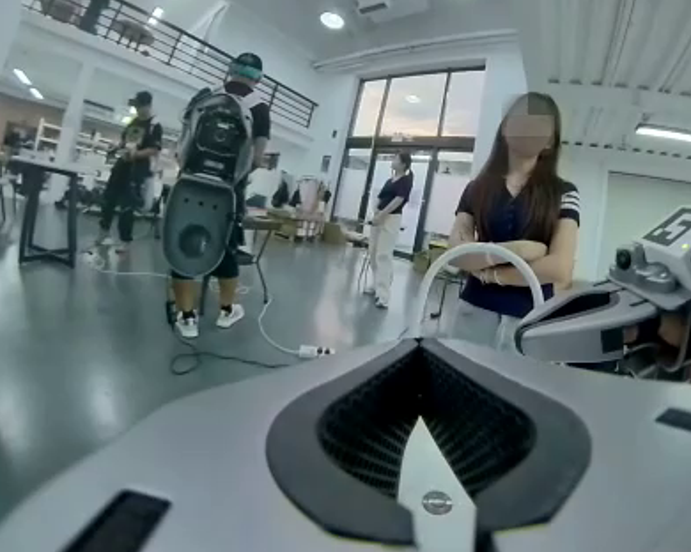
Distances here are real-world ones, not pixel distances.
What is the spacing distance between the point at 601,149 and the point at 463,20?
375.4 cm

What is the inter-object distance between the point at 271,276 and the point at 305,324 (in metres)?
1.154

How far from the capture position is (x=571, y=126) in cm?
245.2

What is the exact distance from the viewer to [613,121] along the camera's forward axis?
187.2cm

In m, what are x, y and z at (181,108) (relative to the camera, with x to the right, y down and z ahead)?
(-3.469, -3.061, 4.504)

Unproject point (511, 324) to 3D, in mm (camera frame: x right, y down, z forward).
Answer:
(485, 170, 723)

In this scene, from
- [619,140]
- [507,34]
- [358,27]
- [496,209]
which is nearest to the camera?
[496,209]

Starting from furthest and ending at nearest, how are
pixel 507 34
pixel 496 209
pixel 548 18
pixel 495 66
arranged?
pixel 495 66 > pixel 507 34 > pixel 548 18 > pixel 496 209

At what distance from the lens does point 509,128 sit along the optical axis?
2.144 feet

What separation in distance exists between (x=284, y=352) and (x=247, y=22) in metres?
7.012

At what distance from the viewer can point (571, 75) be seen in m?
1.496

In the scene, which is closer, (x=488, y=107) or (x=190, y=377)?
(x=190, y=377)

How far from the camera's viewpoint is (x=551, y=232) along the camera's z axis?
0.639 meters

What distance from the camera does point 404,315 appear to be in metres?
2.459

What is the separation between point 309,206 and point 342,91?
10.496 feet

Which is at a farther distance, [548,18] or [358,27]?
[358,27]

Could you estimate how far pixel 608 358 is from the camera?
0.473 feet

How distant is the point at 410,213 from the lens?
5.479m

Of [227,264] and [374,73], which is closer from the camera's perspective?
[227,264]

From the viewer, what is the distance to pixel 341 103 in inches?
237.64

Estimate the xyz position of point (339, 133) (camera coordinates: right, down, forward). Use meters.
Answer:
(-0.280, -3.505, 6.123)

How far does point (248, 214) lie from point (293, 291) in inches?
34.90

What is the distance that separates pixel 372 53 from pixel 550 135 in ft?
20.489
